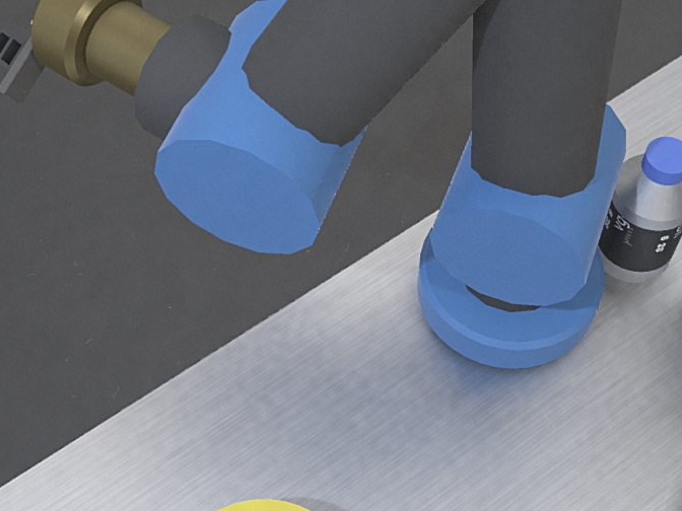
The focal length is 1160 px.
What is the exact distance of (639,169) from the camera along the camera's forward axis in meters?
0.76

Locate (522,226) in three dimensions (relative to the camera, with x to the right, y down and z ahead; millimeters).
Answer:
(104, -17, 667)

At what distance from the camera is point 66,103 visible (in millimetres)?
1742

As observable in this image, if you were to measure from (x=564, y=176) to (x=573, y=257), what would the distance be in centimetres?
4.9

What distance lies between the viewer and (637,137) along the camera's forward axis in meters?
0.90

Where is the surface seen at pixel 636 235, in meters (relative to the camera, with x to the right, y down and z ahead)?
(0.199, -0.013, 0.785)

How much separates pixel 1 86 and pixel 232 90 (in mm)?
167

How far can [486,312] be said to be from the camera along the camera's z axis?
0.78m

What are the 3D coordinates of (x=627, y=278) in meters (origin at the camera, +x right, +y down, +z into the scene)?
(0.204, 0.016, 0.829)

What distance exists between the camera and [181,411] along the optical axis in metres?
0.78

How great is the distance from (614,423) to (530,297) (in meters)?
0.12

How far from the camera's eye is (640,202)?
0.77 metres

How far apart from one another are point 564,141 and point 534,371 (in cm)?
21.8

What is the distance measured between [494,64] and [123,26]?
0.705 feet

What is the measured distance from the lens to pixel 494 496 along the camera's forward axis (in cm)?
74.7

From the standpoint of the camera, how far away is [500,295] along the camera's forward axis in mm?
735

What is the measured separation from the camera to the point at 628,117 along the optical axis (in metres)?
0.91

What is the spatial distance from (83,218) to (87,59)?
38.91 inches
